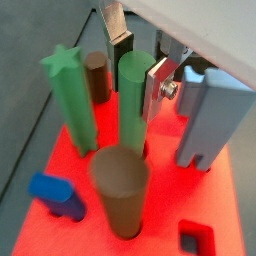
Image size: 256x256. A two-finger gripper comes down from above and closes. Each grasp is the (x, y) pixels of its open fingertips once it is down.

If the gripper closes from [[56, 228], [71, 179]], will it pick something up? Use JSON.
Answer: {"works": true}

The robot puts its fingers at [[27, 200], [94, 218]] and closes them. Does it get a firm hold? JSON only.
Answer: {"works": false, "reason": "blocked"}

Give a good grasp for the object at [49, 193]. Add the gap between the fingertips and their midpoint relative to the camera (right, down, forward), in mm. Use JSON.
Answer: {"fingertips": [[54, 227], [69, 178]], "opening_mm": 38, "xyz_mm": [-63, 55, 158]}

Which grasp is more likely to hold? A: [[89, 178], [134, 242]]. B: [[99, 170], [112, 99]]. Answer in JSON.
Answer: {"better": "A", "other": "finger_hits_object"}

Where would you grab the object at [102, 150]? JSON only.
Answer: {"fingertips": [[87, 253], [134, 143]]}

